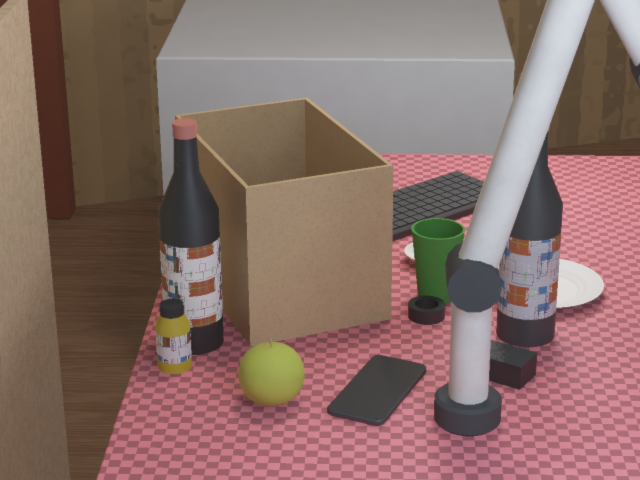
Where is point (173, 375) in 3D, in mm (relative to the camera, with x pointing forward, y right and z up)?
(1810, -182, -169)

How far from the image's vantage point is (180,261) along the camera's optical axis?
1806mm

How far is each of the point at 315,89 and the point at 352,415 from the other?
139.2 cm

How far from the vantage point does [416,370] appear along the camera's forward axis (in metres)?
1.800

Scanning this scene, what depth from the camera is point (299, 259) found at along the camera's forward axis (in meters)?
1.857

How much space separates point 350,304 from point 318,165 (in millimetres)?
270

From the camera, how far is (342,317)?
75.44 inches

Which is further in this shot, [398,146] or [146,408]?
[398,146]

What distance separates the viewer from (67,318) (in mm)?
3641

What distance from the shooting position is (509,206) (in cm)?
157.1

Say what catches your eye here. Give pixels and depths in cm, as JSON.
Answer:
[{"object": "phone", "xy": [377, 390], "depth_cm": 175.6}]

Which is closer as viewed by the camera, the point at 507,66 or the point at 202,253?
the point at 202,253

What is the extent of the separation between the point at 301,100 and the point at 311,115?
0.030 m

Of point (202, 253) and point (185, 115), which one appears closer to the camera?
point (202, 253)

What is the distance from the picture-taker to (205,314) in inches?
72.43

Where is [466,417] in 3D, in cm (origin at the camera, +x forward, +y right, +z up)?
(166.0, 16.7, -20.3)

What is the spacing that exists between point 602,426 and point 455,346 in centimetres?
20.4

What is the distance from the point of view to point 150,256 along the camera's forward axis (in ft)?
13.061
